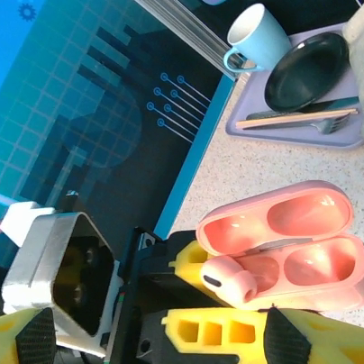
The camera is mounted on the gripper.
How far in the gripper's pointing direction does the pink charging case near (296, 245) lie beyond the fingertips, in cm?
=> 4.4 cm
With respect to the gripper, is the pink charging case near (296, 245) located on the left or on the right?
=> right
